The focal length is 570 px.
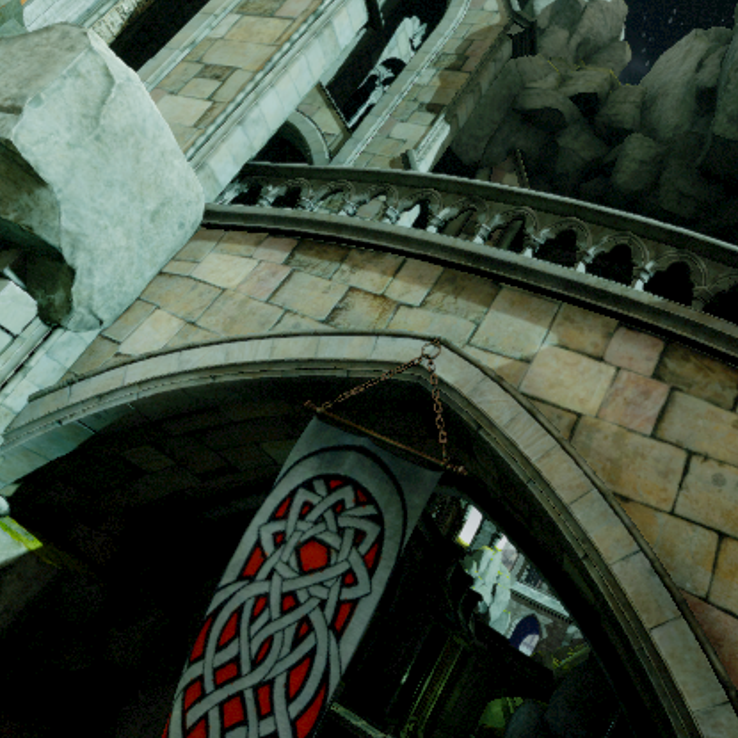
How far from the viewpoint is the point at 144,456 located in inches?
340

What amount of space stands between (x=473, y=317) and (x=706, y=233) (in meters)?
15.0

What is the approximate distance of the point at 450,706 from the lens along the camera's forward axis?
31224 mm

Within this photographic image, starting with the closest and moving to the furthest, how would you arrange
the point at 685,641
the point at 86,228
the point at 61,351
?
1. the point at 685,641
2. the point at 86,228
3. the point at 61,351

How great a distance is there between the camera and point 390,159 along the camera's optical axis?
47.8 ft

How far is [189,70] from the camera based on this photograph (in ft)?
33.7

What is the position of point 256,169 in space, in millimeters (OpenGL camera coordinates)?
(-1673, 3022, -9554)

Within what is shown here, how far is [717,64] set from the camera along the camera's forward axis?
2025cm

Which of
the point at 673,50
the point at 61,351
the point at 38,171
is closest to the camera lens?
the point at 38,171

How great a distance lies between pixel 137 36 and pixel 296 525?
41.9 ft

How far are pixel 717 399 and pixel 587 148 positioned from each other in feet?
64.1

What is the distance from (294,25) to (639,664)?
10405 mm

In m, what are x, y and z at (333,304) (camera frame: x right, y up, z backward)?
(-0.40, 0.75, -7.28)

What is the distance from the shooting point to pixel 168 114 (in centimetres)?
970

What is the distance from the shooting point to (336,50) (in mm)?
10384

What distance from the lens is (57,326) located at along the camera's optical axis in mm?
7777

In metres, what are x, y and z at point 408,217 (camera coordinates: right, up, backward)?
(0.99, 3.42, -13.73)

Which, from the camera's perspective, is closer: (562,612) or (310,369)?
(310,369)

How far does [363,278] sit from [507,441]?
2.99 m

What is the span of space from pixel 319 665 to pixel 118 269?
18.1 ft

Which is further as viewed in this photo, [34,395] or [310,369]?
[34,395]

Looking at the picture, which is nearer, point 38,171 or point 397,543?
point 397,543

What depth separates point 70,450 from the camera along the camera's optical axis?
7.90 metres
